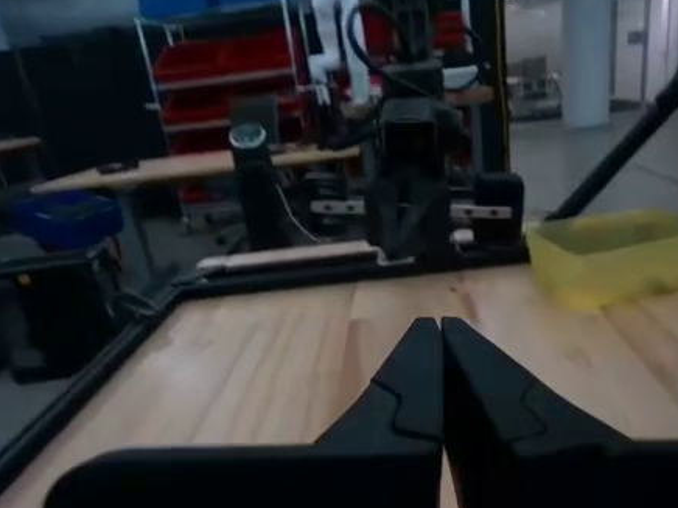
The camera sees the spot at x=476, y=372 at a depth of 76mm.
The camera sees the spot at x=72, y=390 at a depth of 521mm.
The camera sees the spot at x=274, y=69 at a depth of 3782mm.
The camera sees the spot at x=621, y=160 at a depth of 617mm.
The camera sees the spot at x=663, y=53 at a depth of 4606mm.
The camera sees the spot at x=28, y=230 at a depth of 3355mm.
